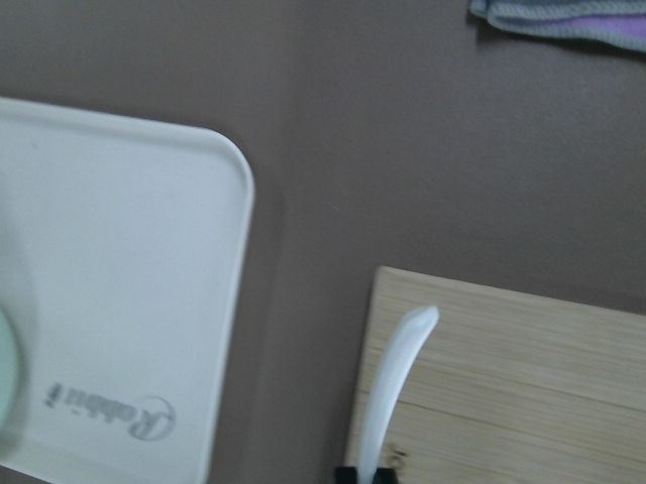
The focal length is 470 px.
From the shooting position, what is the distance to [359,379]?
0.796 ft

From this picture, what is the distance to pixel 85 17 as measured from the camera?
0.287 m

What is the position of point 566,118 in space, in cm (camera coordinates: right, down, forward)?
(12.2, -6.1, 23.4)

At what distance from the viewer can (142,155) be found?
0.275 meters

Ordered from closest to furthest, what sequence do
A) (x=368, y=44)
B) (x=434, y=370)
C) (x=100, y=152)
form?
(x=434, y=370) → (x=368, y=44) → (x=100, y=152)

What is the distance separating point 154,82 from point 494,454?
273mm

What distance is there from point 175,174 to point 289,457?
0.565ft

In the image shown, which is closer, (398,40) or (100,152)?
(398,40)

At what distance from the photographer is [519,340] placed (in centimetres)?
22.6

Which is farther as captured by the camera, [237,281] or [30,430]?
[30,430]

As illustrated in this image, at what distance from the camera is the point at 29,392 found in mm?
287

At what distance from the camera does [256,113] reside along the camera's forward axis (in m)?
0.263

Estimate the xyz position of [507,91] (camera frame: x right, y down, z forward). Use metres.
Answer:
(0.094, -0.077, 0.240)

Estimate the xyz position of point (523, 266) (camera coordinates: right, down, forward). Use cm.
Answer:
(10.1, 1.3, 23.7)

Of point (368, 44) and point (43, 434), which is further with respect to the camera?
point (43, 434)

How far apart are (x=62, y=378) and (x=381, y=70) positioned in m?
0.261

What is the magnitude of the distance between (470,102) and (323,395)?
0.576 ft

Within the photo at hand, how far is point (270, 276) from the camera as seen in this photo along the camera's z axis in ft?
0.869

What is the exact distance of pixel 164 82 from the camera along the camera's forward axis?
0.901 feet

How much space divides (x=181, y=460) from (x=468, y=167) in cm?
23.0

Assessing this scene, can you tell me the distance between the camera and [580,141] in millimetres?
233

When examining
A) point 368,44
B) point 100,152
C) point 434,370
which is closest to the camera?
point 434,370
